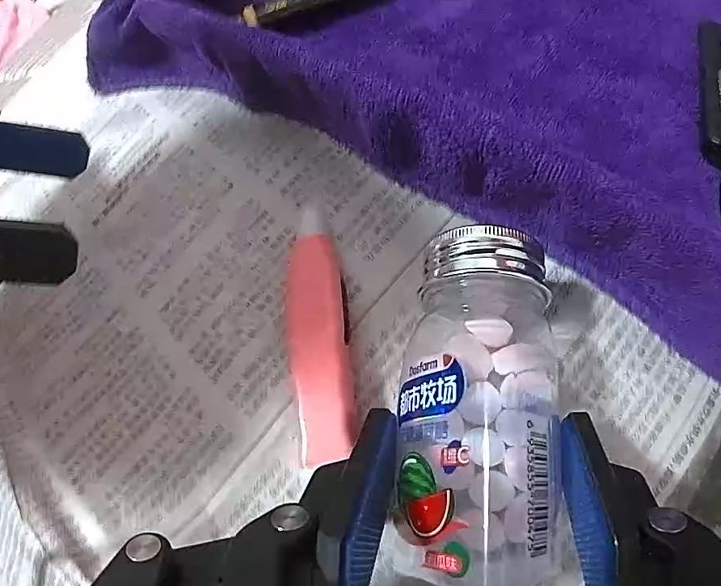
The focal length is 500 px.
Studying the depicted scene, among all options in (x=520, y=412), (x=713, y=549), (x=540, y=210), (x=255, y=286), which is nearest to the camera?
(x=713, y=549)

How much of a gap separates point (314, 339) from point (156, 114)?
14.0cm

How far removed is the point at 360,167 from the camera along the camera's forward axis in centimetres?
16.3

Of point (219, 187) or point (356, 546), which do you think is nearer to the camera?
point (356, 546)

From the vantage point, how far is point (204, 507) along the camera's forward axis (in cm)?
12.9

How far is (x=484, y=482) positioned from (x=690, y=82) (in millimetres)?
167

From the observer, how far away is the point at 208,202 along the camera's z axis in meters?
0.172

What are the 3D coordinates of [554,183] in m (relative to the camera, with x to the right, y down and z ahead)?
(0.047, -0.027, 0.113)

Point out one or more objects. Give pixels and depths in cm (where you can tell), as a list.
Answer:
- newspaper (90, 396): 14.9 cm
- purple towel (550, 16): 17.3 cm
- clear plastic bottle (482, 436)
- pink tube (318, 347): 13.0 cm

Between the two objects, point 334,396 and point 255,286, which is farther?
point 255,286

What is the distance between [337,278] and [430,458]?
56mm

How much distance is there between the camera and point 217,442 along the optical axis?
136 mm

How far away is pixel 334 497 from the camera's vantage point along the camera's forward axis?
0.088 metres

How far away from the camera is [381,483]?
3.84 inches

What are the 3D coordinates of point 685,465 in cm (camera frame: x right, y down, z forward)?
(8.4, 4.7, 10.6)

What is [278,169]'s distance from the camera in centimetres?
17.1

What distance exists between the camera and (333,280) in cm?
13.5

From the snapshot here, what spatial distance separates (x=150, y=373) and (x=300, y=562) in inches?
3.76
